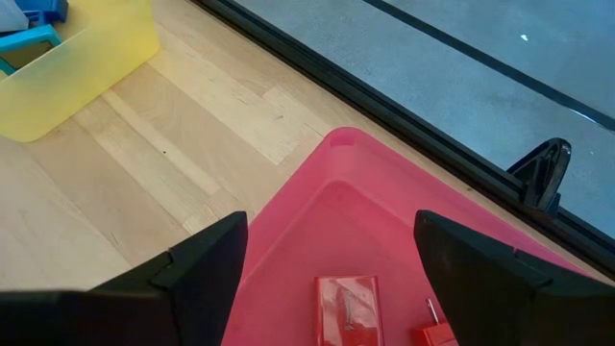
Hit the metal prong sideways toward the farthest side edge of the frame. Which way is that, left or right?
left
If I flick the metal prong sideways toward whichever left-or-right border of the image is closest, does it go left or right?
right
